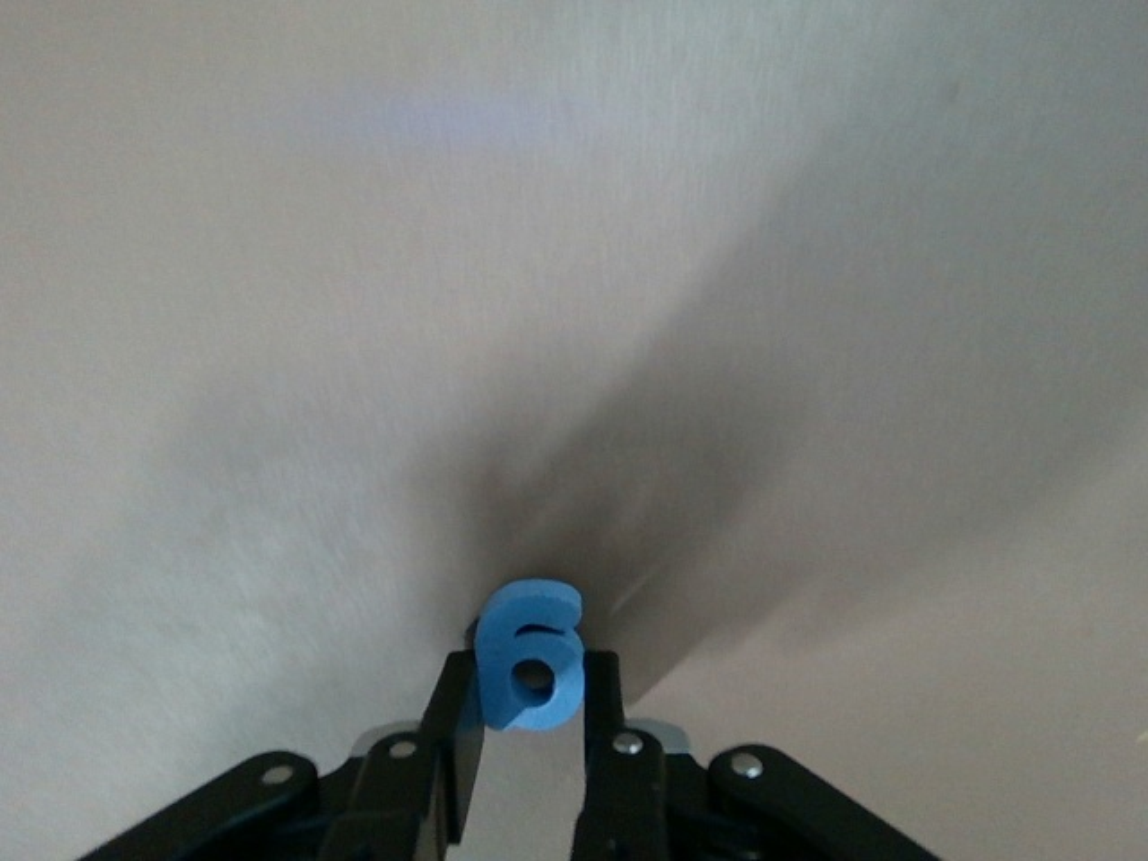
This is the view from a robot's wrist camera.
Question: Let me know the depth of the blue letter @ [531, 653]. Answer in inches. A rough figure will do.
Answer: 6 in

Question: What width must the gripper clear to close on the blue letter @ [531, 653] in inches? A rough figure will do.
Answer: 1 in

